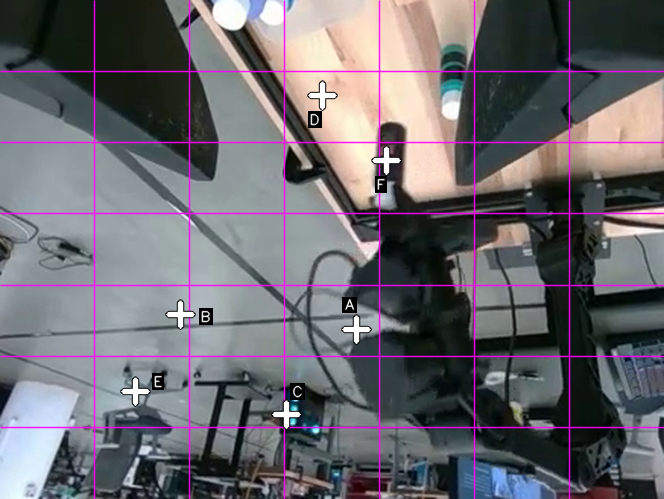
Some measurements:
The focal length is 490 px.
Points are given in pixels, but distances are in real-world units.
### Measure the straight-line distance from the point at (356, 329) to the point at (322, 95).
Best guess: 10.3 ft.

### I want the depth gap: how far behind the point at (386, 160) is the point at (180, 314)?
Around 11.1 ft deeper.

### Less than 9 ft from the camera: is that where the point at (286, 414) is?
no

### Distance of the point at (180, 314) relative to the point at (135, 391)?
That's roughly 8.9 ft.

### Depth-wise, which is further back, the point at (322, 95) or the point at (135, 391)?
It would be the point at (135, 391).

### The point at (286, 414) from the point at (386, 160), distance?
About 16.4 ft apart.

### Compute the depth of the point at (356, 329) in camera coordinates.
12.2 ft from the camera.

